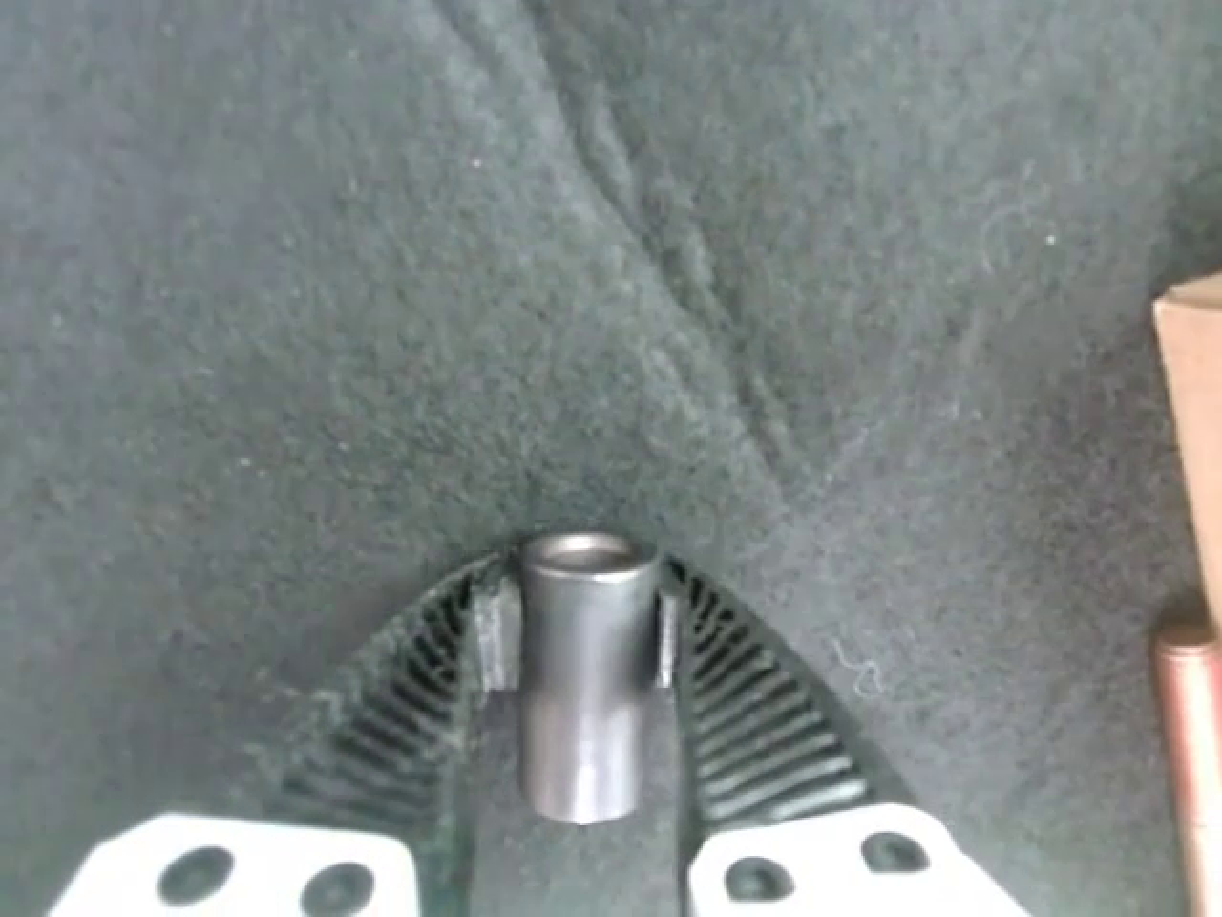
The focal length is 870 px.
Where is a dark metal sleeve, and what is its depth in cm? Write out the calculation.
Position in the image: (587, 684)
Endpoints: (593, 532), (593, 822)
Apparent size = 822 - 532 = 290 px
Actual size ≈ 4.1 cm
Distance from the camera = focal length × actual size / apparent size = 870 × 4.1 / 290 = 12.3 cm
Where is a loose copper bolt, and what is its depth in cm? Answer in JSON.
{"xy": [1194, 767], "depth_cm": 15.9}
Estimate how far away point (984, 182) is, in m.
0.13
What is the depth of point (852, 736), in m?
0.09
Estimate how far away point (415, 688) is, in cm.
9.8
